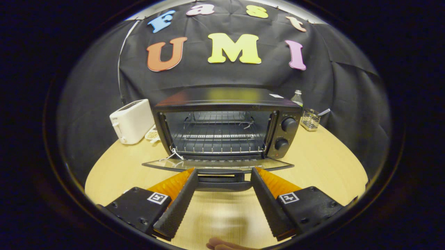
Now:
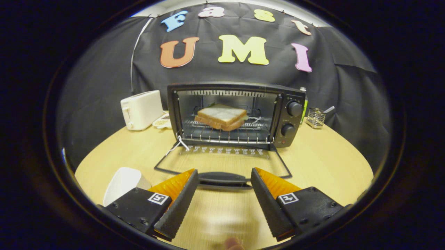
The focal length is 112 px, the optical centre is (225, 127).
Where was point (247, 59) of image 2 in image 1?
[238, 59]
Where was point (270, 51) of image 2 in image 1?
[263, 49]
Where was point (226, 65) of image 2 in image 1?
[216, 65]
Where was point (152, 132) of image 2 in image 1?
[145, 146]
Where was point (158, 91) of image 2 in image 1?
[146, 100]
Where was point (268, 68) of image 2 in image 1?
[261, 67]
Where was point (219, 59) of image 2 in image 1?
[209, 59]
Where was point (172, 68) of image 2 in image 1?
[160, 72]
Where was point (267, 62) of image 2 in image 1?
[259, 61]
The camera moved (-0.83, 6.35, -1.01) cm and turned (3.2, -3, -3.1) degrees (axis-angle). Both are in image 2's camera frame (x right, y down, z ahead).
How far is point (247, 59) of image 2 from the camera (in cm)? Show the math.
In image 1: (238, 59)
Lens distortion: too large to triangulate
Depth ≈ 61.2 cm
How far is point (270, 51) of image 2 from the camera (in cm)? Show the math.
In image 1: (263, 49)
Lens distortion: too large to triangulate
Depth ≈ 56.8 cm
